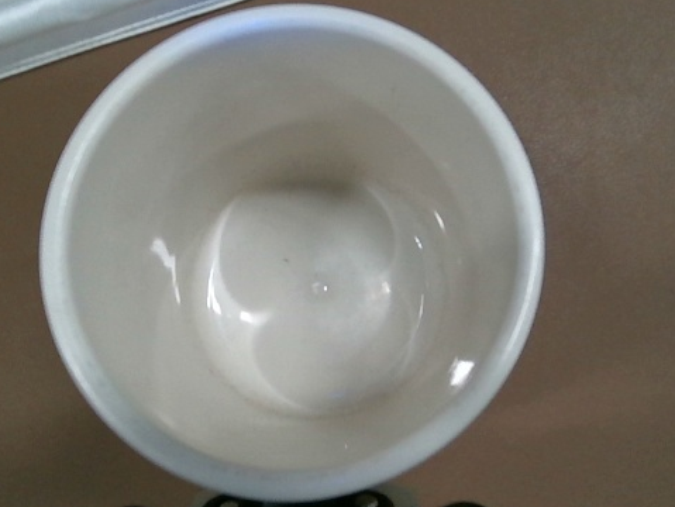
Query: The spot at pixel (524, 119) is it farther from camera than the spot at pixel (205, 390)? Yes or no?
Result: yes
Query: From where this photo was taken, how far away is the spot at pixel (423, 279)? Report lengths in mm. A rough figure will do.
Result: 164
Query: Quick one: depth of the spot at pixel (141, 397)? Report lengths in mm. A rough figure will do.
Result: 110
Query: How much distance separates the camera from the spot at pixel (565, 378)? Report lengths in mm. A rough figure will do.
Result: 179
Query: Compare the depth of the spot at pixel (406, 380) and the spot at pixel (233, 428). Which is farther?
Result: spot at pixel (406, 380)
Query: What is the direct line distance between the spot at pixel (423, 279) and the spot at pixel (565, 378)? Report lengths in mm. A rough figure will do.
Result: 62
